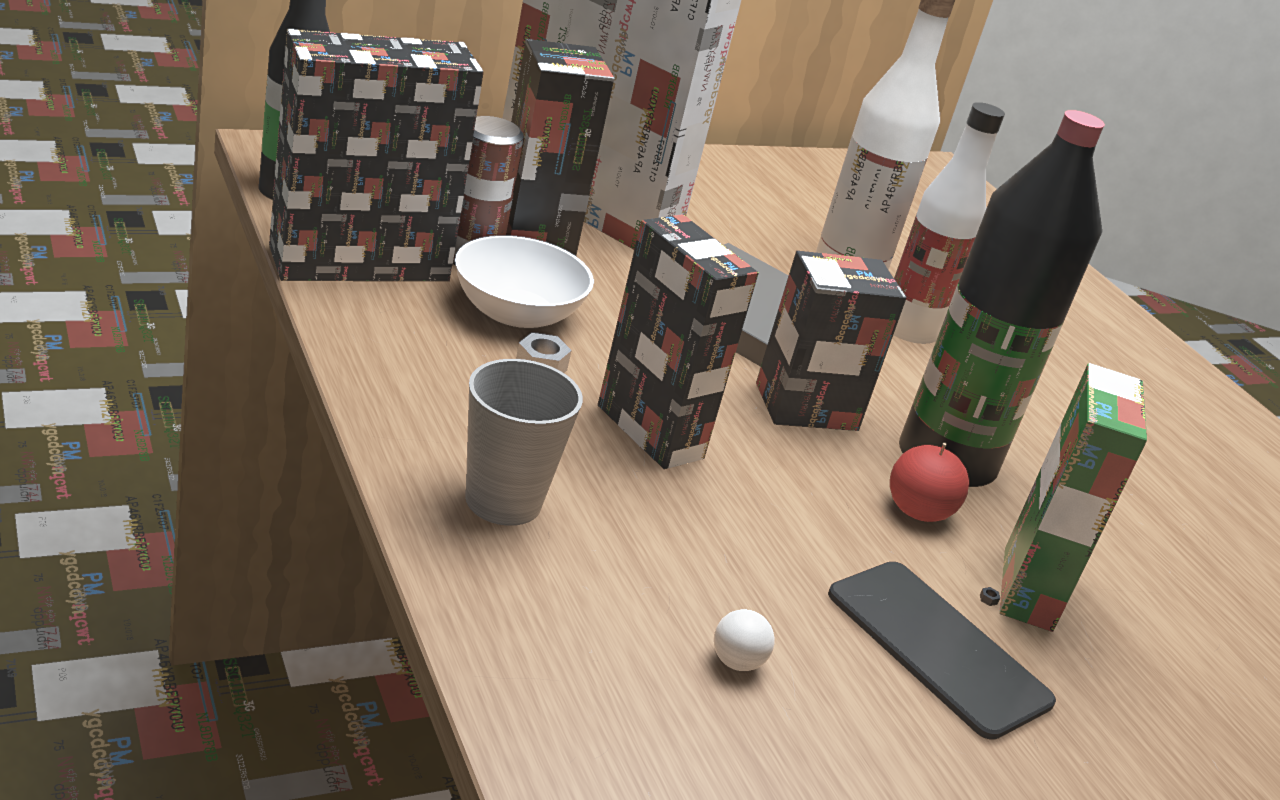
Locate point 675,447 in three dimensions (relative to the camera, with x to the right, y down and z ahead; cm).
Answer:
(2.7, 3.7, 111.4)

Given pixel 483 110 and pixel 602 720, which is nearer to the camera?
pixel 602 720

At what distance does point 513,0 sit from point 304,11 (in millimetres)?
326

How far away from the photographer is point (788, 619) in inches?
39.48

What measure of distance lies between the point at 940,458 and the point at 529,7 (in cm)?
62.3

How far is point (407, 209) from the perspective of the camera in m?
1.239

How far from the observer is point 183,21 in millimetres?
3737

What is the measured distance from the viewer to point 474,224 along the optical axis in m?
1.293

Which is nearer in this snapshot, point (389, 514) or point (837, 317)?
point (389, 514)

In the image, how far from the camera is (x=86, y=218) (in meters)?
2.800

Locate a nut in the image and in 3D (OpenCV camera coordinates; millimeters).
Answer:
[545,351], at (-80, -41, 1216)

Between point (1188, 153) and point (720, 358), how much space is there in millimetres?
2716

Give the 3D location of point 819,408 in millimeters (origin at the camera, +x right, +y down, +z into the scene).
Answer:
(151, 7, 1210)

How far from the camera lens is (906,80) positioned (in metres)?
1.343

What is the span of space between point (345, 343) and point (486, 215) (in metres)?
0.194

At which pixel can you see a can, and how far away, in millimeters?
(489,180), 1270 millimeters

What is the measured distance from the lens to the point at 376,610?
77.84 inches

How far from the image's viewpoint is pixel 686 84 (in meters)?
1.327

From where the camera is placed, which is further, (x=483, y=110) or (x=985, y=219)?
(x=483, y=110)
